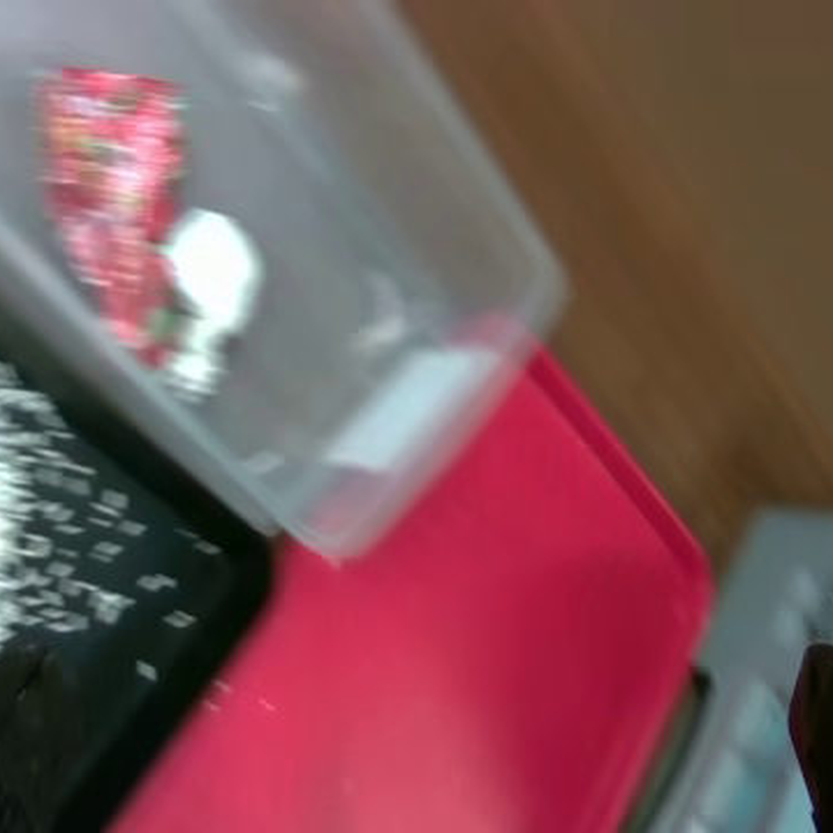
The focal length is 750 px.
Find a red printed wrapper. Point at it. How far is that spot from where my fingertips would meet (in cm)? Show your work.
Where the fingertips would meet: at (427, 684), depth ≈ 9.5 cm
Red printed wrapper: at (112, 112), depth ≈ 33.1 cm
Ahead = object depth - fingertip depth = 33.1 - 9.5 = 23.6 cm
Right of the fingertips ≈ -14.2 cm
Down from the fingertips ≈ -16.9 cm
Straight-line distance = sqrt(ahead^2 + right^2 + down^2) = sqrt(23.6^2 + (-14.2)^2 + (-16.9)^2) = 32.3 cm
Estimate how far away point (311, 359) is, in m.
0.394
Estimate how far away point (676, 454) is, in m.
0.571
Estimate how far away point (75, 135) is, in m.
0.323
